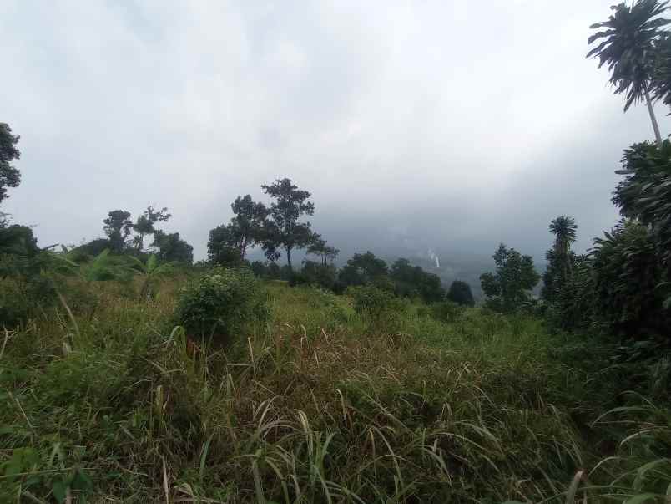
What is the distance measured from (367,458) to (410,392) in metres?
0.63

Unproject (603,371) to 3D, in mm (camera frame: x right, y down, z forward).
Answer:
(2722, 1211, 3244)

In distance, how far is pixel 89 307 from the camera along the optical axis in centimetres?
396

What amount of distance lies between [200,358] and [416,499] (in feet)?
6.78

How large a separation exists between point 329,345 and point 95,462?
2.30 meters

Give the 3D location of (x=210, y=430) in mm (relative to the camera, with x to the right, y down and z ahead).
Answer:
(-888, 1265, 2275)

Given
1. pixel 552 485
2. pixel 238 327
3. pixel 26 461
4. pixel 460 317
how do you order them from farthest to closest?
1. pixel 460 317
2. pixel 238 327
3. pixel 552 485
4. pixel 26 461

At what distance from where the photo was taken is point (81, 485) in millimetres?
1760

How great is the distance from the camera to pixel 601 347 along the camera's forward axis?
3.84 m

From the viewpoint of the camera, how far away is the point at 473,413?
260 centimetres

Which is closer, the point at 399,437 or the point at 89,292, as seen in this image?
the point at 399,437

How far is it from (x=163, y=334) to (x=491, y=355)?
372cm

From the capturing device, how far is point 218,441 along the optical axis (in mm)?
2227

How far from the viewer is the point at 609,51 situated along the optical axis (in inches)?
470

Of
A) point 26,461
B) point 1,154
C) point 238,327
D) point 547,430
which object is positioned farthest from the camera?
point 1,154

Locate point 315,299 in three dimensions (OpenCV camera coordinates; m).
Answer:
(-0.50, 1.17, 7.86)

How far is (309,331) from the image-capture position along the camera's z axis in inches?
168

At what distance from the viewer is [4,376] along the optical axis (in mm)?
2465

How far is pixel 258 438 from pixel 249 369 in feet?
3.18

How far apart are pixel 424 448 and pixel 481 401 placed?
87cm

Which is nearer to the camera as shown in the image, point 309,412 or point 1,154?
point 309,412

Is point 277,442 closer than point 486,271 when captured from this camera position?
Yes

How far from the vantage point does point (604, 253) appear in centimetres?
418
